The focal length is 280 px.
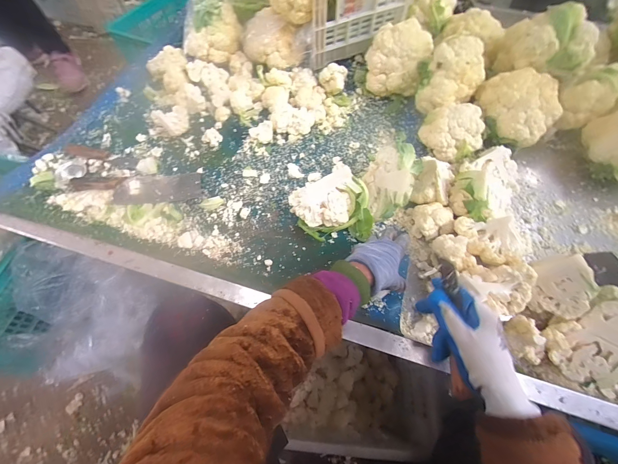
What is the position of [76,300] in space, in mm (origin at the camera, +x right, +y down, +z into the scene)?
(-574, 169, 698)

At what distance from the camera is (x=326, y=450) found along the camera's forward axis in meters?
0.488

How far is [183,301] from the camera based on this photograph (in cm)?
43.5

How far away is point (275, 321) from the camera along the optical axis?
0.326 meters

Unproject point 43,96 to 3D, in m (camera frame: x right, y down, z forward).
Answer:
(-1.214, -0.621, 1.289)

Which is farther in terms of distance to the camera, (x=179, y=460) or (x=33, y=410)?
(x=33, y=410)

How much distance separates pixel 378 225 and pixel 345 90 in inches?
17.15

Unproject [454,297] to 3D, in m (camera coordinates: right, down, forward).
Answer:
(0.192, 0.086, 0.371)

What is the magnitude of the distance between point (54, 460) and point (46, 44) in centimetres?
158.4

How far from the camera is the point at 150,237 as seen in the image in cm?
55.5

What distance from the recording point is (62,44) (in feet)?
4.165

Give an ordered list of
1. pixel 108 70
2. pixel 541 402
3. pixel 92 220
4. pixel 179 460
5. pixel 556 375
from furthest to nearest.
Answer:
1. pixel 108 70
2. pixel 92 220
3. pixel 556 375
4. pixel 541 402
5. pixel 179 460

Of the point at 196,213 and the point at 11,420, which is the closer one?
the point at 196,213

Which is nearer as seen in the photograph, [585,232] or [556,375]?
[556,375]

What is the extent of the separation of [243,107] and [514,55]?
25.68 inches

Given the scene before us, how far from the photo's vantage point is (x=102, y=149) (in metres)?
0.658

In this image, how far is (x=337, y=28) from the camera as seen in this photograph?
0.722 meters

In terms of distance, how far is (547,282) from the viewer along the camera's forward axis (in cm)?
45.6

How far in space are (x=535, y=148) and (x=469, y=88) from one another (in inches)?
9.06

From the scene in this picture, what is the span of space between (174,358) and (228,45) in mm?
774

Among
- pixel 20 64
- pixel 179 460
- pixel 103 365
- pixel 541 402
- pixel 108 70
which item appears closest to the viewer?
pixel 179 460

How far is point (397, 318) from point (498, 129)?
510 mm

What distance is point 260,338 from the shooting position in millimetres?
313
